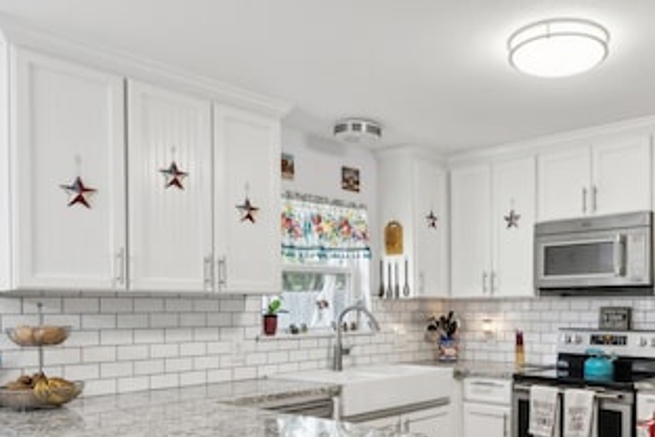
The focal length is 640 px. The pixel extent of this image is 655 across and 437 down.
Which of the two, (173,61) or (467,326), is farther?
(467,326)

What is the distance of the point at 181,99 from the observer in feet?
10.4

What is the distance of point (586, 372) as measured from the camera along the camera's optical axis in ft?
11.0

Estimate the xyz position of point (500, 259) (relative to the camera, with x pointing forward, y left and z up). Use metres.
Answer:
(4.05, -1.14, -0.27)

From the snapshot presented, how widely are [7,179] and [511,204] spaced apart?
271 centimetres

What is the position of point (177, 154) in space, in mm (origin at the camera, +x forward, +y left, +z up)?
(3116, 641, 266)

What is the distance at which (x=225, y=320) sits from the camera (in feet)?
11.7

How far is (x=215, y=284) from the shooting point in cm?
316

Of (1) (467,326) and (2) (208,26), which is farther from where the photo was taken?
(1) (467,326)

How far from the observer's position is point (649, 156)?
11.2 feet

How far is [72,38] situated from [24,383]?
1334 mm

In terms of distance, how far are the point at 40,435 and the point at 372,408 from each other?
1634 mm

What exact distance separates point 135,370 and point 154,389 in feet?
0.43

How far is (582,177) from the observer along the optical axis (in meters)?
3.70

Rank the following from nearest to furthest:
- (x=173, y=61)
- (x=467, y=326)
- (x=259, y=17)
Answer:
1. (x=259, y=17)
2. (x=173, y=61)
3. (x=467, y=326)

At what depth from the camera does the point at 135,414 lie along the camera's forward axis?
2.47 meters

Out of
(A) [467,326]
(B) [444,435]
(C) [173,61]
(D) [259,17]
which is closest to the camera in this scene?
(D) [259,17]

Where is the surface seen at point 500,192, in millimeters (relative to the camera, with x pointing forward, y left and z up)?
(4124, -1148, 173)

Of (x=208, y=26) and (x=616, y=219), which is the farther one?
(x=616, y=219)

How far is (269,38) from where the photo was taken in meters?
2.72

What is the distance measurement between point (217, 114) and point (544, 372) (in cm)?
227

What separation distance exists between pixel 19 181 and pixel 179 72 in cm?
82

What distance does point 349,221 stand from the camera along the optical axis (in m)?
4.27
